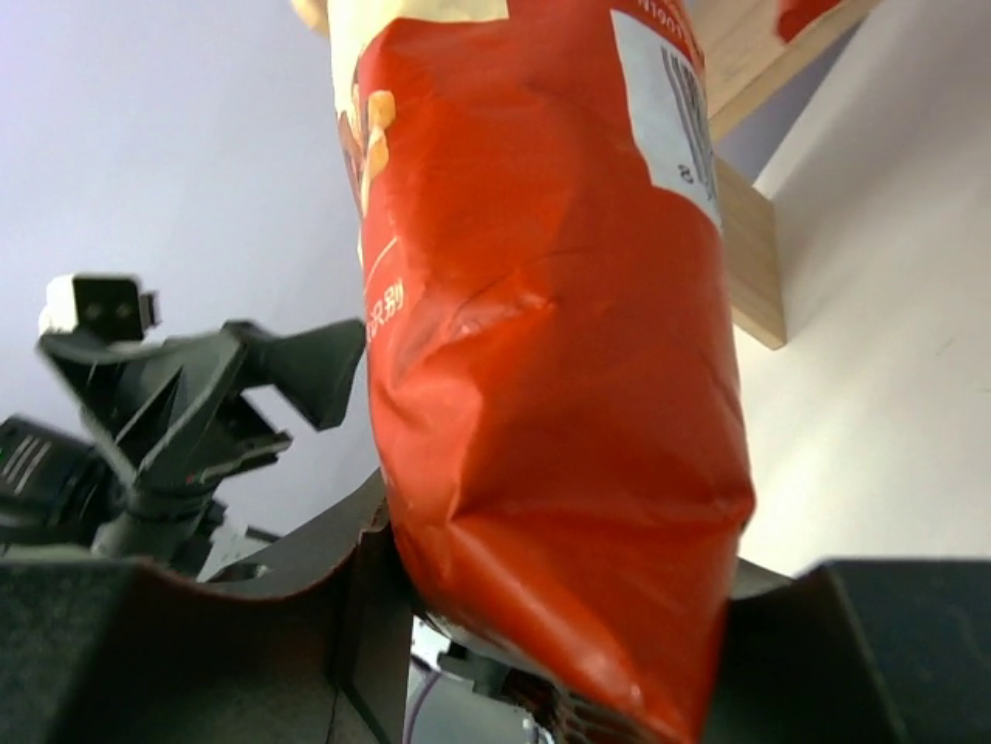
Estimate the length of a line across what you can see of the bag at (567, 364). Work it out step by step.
Physical span ≈ 4.7 cm
Opposite edges: (370, 387), (733, 345)
Span in the image = √((733 - 370)² + (387 - 345)²) = 365 px
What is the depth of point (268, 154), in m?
0.617
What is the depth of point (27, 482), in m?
0.331
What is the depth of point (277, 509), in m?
0.752
